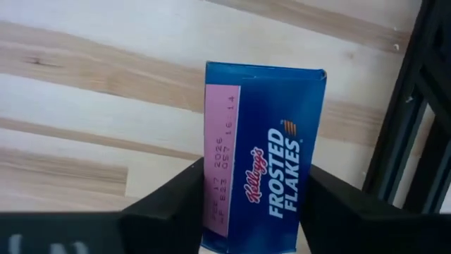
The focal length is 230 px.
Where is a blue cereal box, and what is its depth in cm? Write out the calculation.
Pixel: (263, 99)
Edge pixels: (204, 156), (310, 164)
Size in pixels = √((310 − 204)² + (164 − 156)²) = 106 px
Real size ≈ 3.7 cm
Depth = focal length × real size / size in pixels = 230 × 3.7 / 106 = 8.0 cm
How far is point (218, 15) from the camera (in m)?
0.162
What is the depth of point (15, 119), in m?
0.160
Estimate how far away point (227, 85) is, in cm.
7.5
